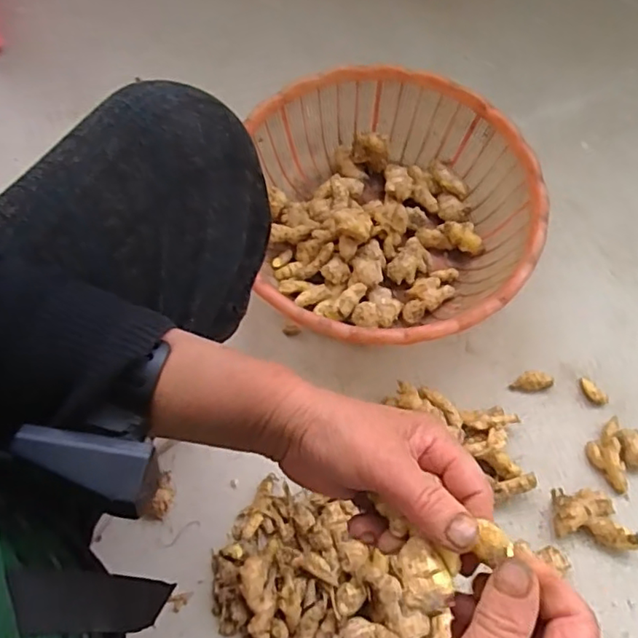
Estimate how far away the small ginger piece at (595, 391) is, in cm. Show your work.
Opposite edges: (579, 379), (606, 404)
True span ≈ 4.3 cm
Span in the image = sqrt((606 - 579)^2 + (404 - 379)^2) = 37 px
Focal length ≈ 570 px
Depth = focal length * true span / span in the image = 570 * 4.3 / 37 = 66.2 cm
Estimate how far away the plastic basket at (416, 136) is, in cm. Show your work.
Opposite edges: (268, 184), (544, 184)
True span ≈ 33.0 cm
Span in the image = 544 - 268 = 276 px
Depth = focal length * true span / span in the image = 570 * 33.0 / 276 = 68.2 cm
